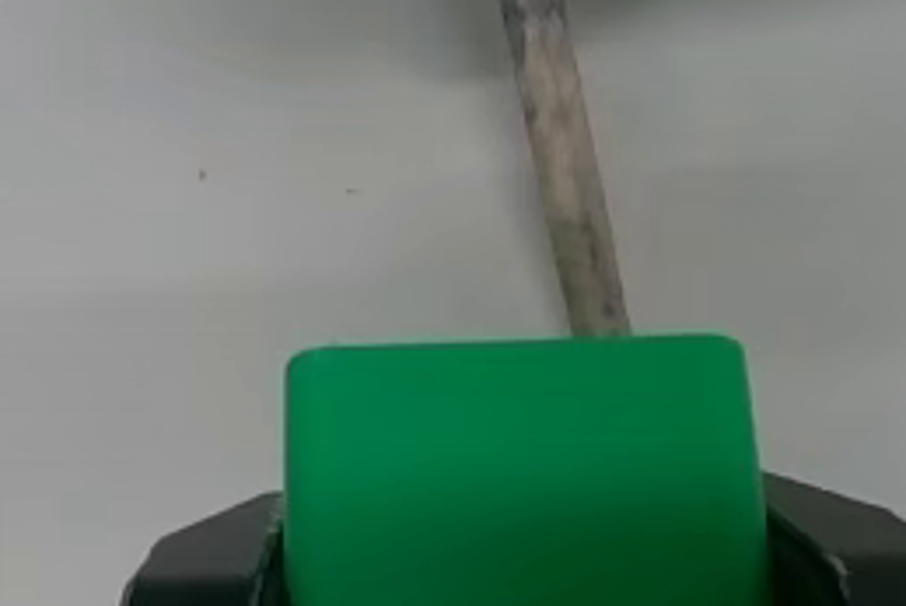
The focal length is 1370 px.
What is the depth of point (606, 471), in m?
0.08
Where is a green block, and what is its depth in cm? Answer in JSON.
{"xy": [536, 579], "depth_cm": 7.8}
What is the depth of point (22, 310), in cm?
11.5
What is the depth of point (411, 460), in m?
0.08
